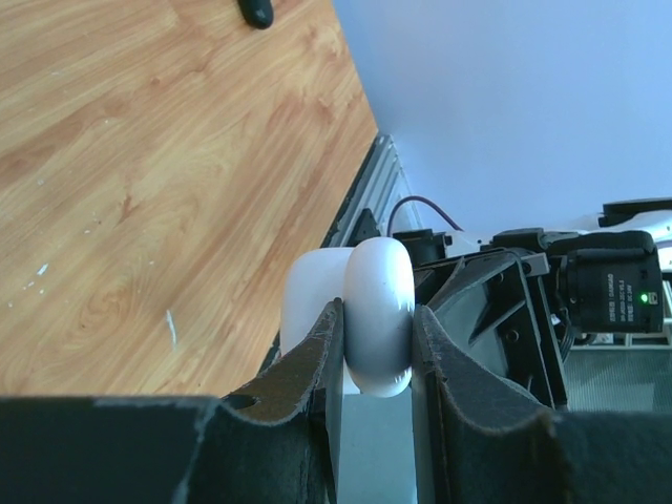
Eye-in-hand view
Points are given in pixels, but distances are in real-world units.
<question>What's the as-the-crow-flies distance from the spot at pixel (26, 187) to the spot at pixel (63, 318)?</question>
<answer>Somewhere around 3.3 inches.</answer>
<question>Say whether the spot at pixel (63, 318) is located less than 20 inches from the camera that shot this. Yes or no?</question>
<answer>yes</answer>
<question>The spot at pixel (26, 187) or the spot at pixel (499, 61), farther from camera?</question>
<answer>Probably the spot at pixel (499, 61).</answer>
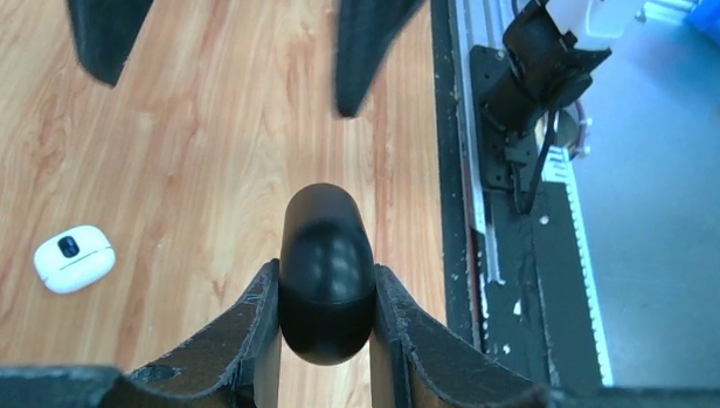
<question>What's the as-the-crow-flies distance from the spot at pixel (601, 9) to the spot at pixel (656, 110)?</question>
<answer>Somewhere around 12.9 inches.</answer>
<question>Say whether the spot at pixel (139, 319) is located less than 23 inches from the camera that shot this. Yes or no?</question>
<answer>yes</answer>
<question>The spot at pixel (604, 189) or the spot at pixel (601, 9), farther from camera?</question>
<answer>Probably the spot at pixel (604, 189).</answer>
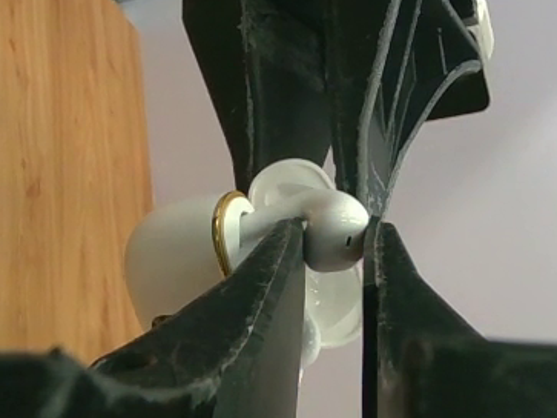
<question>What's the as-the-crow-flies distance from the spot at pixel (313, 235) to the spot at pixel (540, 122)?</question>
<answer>Somewhere around 24.4 inches.</answer>
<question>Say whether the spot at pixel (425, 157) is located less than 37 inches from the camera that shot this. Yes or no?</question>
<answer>yes</answer>
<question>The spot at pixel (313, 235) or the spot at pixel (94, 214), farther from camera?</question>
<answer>Probably the spot at pixel (94, 214).</answer>
